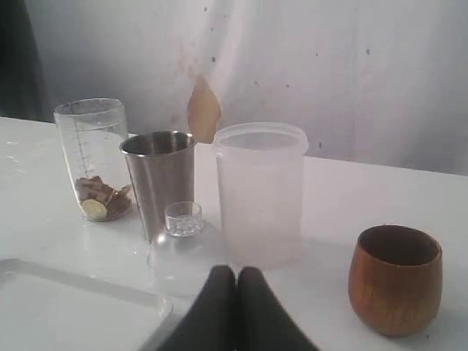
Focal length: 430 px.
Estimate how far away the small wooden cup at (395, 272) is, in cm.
37.2
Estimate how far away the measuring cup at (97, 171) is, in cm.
56.7
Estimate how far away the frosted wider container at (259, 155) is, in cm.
46.1
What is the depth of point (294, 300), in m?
0.43
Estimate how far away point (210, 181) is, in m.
0.71
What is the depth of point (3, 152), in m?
0.89
